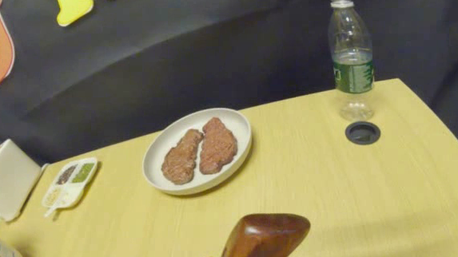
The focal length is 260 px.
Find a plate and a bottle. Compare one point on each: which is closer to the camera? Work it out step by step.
Plate: pixel (205, 181), depth ≈ 35.0 cm
Bottle: pixel (347, 29), depth ≈ 27.5 cm
Depths: 27.5 < 35.0
Closer to the camera: bottle
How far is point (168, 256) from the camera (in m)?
0.300
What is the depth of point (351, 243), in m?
0.230
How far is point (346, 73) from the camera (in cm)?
31.9
